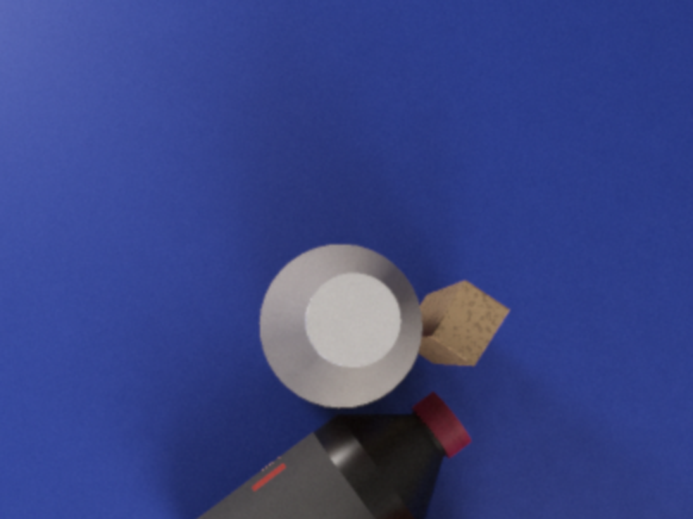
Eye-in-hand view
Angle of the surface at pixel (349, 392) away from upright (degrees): 26°
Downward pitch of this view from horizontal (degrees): 83°
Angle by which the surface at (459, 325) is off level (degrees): 0°
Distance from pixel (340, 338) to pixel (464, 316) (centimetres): 10.1 centimeters
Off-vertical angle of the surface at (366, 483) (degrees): 82°
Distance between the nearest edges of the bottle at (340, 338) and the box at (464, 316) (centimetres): 0.7 centimeters
